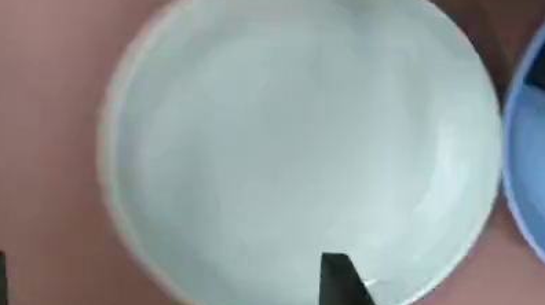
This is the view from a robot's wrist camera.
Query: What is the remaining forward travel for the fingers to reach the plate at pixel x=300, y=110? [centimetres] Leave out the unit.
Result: 14.6
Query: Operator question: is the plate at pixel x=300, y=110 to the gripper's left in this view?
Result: nope
